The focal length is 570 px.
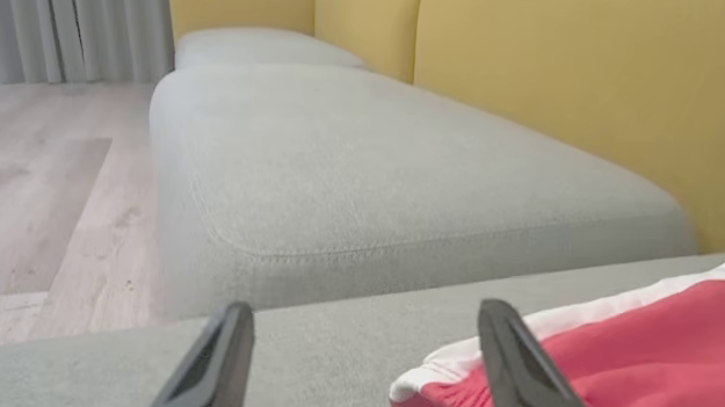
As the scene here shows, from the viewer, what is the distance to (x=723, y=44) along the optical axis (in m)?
0.66

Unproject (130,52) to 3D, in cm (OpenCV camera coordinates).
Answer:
(-128.5, -82.9, 325.9)

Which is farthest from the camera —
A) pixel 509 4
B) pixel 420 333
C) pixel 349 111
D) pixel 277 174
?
pixel 509 4

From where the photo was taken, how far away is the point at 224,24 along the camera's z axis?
261.1 cm

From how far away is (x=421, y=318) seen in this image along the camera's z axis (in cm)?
29.7

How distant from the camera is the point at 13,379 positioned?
0.24 m

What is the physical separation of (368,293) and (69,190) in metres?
1.34

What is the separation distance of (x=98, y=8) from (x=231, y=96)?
260.4 cm

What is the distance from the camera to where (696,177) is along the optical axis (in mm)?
690

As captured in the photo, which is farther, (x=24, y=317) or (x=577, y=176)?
(x=24, y=317)

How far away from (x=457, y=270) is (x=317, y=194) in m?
0.15

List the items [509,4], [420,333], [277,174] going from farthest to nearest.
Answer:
[509,4] > [277,174] > [420,333]

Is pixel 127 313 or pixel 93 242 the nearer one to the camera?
pixel 127 313

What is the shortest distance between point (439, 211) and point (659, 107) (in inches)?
15.38

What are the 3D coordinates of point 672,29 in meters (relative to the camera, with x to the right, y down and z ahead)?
(0.387, -0.216, 0.732)

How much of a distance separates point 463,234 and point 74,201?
1.28 m

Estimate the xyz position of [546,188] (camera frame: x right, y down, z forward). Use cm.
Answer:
(19.9, -1.5, 61.7)

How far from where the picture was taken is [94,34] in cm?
318.0

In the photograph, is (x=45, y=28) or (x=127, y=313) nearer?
(x=127, y=313)

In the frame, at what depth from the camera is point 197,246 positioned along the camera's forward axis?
530 millimetres

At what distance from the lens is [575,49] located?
91.2 cm

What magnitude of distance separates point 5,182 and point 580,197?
5.231 feet

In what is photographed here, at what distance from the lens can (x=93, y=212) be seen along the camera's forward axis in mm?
1425
